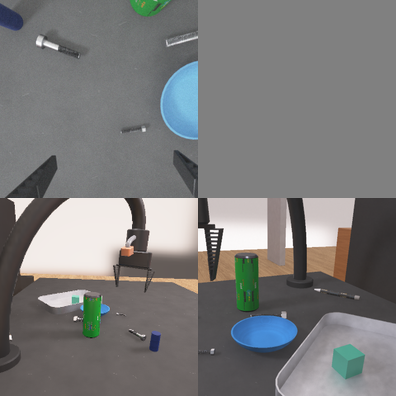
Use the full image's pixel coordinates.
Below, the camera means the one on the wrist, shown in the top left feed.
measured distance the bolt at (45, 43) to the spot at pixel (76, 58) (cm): 5
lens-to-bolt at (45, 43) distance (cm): 22
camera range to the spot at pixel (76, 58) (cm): 24
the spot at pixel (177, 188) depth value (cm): 28
